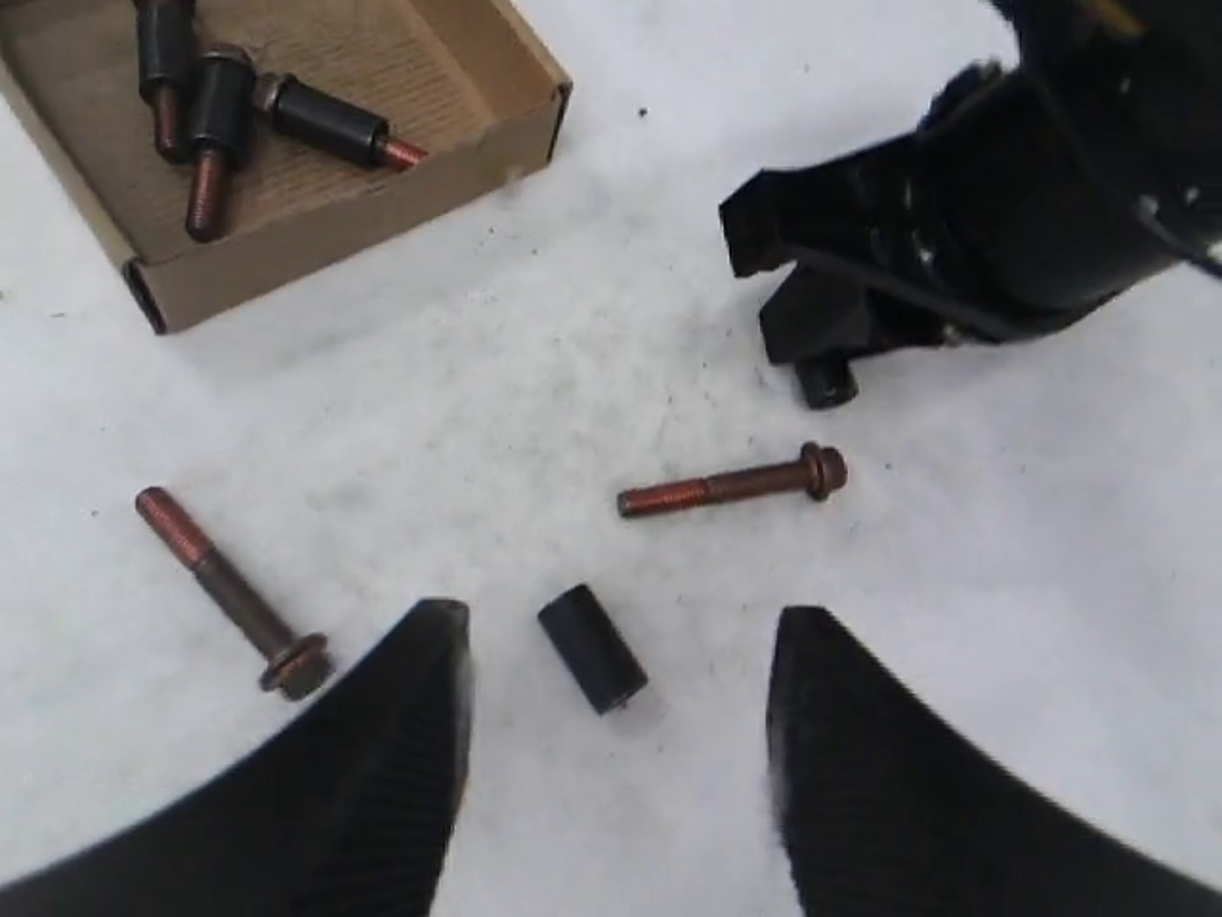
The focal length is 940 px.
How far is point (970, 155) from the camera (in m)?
0.23
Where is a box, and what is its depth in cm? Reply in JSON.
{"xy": [344, 213], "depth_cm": 29.7}
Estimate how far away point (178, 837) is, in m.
0.07
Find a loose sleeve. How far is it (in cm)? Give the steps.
Location: (594, 652)
Edge pixels: (558, 596), (625, 700)
Size in the image = sqrt((625 - 558)^2 + (700 - 596)^2) = 124 px
Physical size: about 3.4 cm
Distance from the camera = focal length * physical size / size in the image = 940 * 3.4 / 124 = 25.8 cm
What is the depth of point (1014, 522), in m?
0.33
